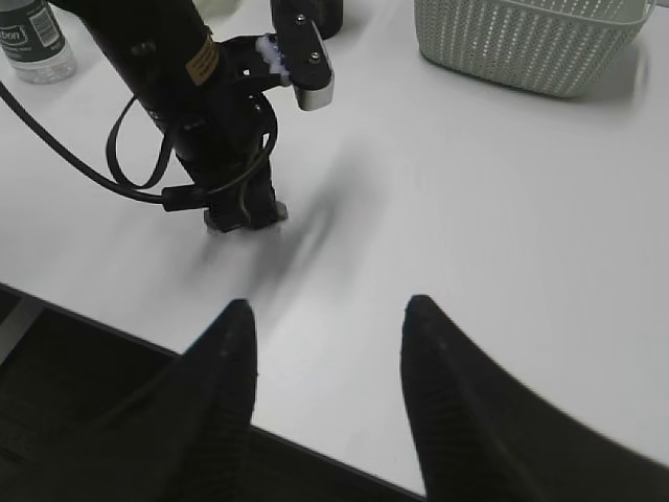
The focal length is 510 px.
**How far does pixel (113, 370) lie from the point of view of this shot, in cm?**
105.8 cm.

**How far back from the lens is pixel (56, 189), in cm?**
41.2 cm.

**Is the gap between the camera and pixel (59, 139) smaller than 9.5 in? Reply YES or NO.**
NO.

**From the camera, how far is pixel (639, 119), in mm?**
461 mm.

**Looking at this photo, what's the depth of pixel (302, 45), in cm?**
29.5 cm.

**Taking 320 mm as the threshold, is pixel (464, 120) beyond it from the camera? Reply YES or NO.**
YES.

